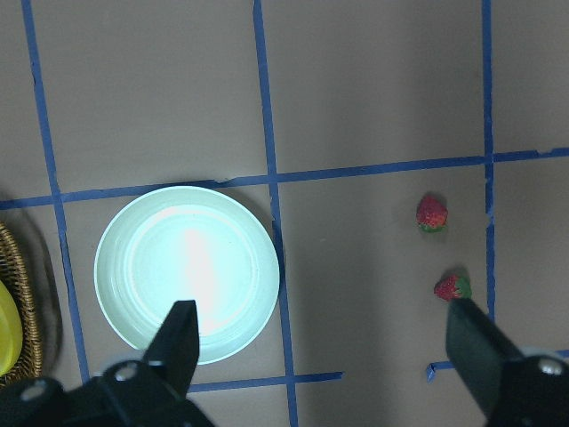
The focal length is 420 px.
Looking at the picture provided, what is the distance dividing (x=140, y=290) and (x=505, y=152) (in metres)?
0.432

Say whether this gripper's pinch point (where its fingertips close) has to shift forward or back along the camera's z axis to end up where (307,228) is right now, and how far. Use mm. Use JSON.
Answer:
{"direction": "forward", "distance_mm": 304}

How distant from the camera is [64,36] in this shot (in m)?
0.432

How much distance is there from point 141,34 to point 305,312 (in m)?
0.350

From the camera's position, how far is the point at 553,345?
19.28 inches

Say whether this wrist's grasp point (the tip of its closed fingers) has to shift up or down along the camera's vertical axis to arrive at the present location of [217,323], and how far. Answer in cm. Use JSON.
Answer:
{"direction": "down", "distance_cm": 8.8}

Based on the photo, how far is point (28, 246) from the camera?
0.462 metres

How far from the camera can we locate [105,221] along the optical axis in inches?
18.09

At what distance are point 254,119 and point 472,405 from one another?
42.2cm

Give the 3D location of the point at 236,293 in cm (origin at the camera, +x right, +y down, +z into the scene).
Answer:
(-6.2, 9.1, 46.5)

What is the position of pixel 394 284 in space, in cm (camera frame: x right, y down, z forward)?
(11.7, 8.3, 47.4)

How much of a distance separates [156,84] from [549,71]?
42.2 centimetres

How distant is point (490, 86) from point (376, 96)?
123 millimetres

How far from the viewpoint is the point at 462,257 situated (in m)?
0.472

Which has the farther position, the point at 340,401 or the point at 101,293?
the point at 340,401

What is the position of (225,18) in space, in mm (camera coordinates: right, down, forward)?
(-69, -201, 432)

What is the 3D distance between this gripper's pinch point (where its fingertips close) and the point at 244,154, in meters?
0.316

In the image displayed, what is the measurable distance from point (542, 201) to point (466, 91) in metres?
0.152

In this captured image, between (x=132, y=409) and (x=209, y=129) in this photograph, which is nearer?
(x=132, y=409)

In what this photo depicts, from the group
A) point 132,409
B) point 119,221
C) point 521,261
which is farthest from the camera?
point 521,261

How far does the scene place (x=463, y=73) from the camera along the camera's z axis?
444mm

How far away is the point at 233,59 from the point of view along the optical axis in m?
0.438

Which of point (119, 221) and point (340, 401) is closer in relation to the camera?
point (119, 221)

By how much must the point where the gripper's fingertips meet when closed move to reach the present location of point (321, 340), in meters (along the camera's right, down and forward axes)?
(0.023, 0.111, 0.323)

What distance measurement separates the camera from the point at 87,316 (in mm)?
474

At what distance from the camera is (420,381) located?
492 mm

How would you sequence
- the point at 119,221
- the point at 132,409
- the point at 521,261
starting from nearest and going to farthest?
the point at 132,409 → the point at 119,221 → the point at 521,261
